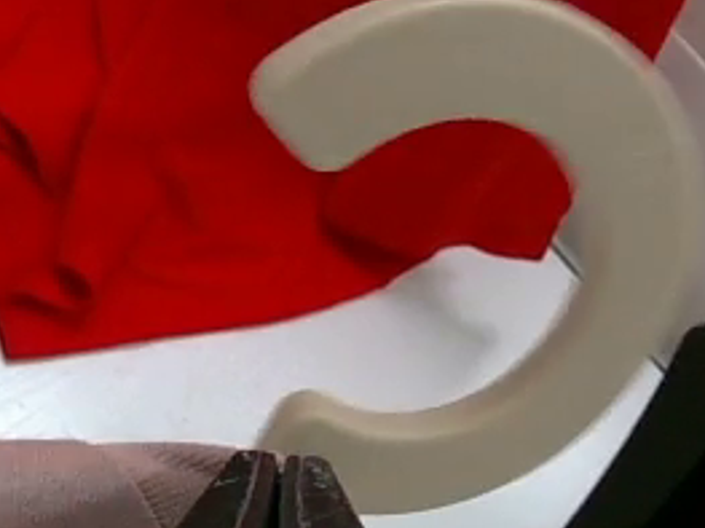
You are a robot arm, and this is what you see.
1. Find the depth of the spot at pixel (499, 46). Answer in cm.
~13.2 cm
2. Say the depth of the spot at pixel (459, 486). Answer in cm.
~16.8 cm
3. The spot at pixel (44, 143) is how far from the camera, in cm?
~55.4 cm
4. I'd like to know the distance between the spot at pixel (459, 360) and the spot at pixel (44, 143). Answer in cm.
~27.4 cm
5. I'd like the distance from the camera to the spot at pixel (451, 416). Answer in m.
~0.168 m
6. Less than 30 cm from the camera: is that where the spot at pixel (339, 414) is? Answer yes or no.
yes
